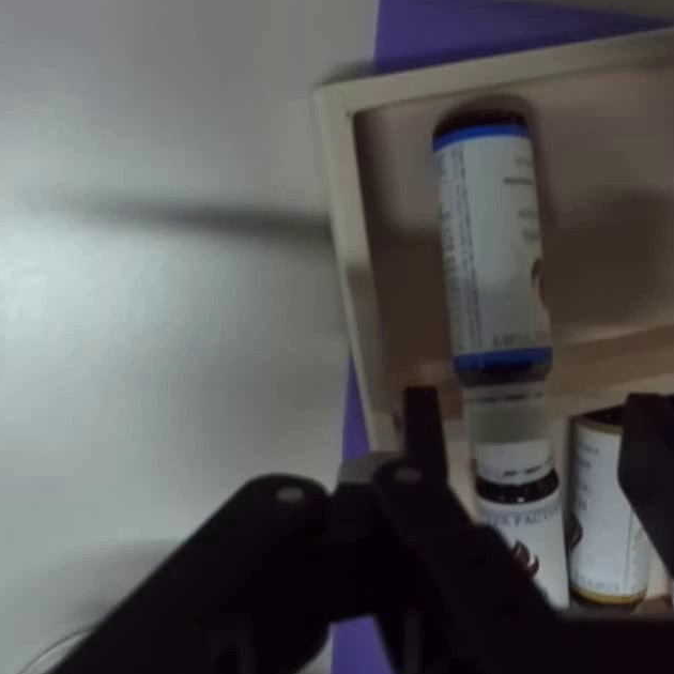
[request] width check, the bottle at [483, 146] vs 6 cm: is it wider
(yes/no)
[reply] no
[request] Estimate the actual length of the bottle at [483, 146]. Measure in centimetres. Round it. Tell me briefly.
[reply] Around 7 cm long.
